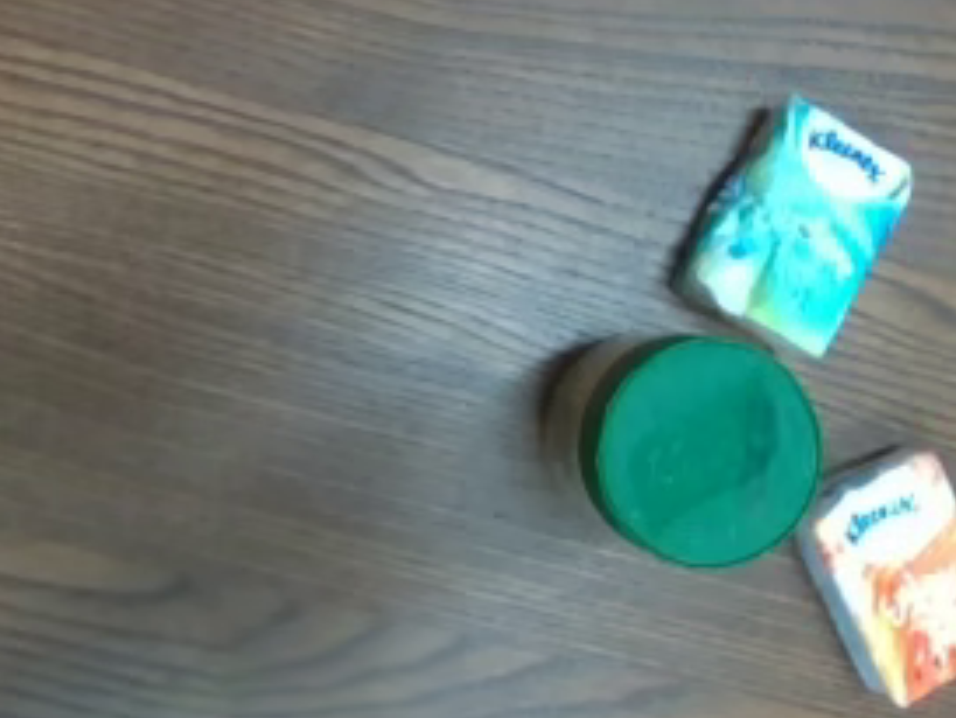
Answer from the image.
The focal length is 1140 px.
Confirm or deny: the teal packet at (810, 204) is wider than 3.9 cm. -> yes
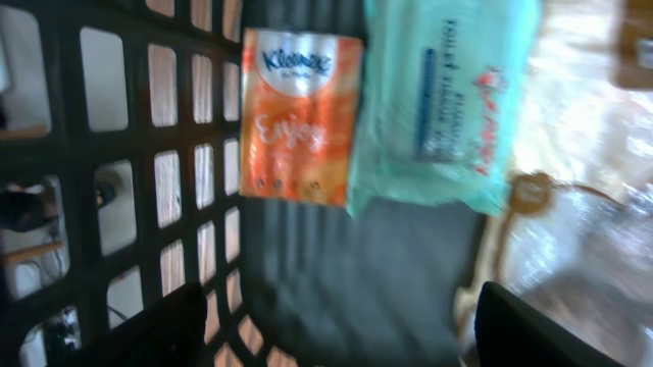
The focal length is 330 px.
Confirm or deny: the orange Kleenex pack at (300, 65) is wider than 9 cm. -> no
